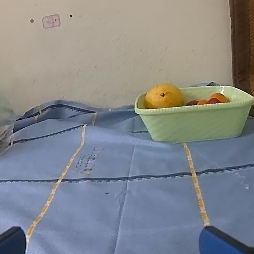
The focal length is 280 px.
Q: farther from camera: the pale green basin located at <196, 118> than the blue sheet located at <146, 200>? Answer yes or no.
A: Yes
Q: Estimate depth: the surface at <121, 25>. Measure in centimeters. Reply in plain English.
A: The distance from the camera to the surface at <121, 25> is 50.8 cm.
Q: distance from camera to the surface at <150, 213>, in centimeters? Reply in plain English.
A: From where the picture was taken, the surface at <150, 213> is about 24.0 cm away.
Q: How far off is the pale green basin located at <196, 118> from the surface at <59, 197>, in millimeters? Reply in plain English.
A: The direct distance between the surface at <59, 197> and the pale green basin located at <196, 118> works out to 199 mm.
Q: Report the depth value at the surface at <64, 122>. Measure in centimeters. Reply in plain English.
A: The camera sees the surface at <64, 122> at a depth of 49.5 cm.
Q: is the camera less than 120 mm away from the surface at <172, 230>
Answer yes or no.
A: No
